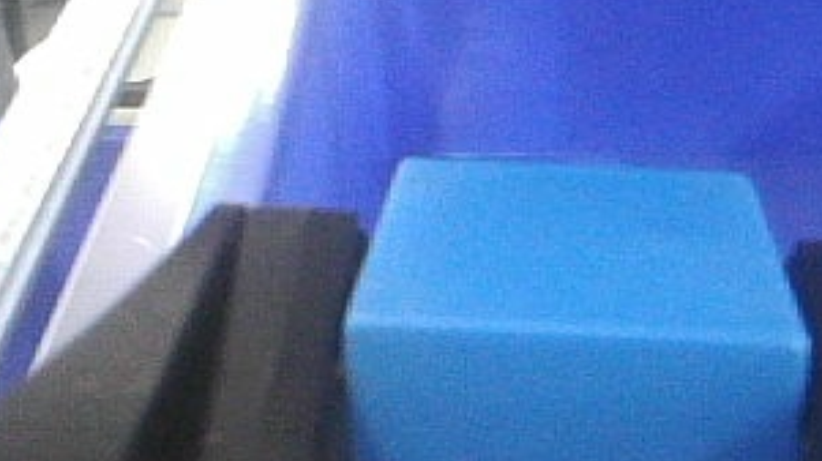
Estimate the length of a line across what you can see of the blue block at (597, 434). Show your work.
Real size: about 3.3 cm
Endpoints: (358, 432), (795, 436)
Apparent size = sqrt((795 - 358)^2 + (436 - 432)^2) = 437 px
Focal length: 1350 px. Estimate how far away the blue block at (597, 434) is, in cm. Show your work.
Distance = focal length * real size / apparent size = 1350 * 3.3 / 437 = 10.2 cm
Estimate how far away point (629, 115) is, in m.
0.663
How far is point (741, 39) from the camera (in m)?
0.647
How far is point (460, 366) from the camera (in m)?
0.101
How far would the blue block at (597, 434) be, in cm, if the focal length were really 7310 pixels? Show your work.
Distance = focal length * real size / apparent size = 7310 * 3.3 / 437 = 55.2 cm
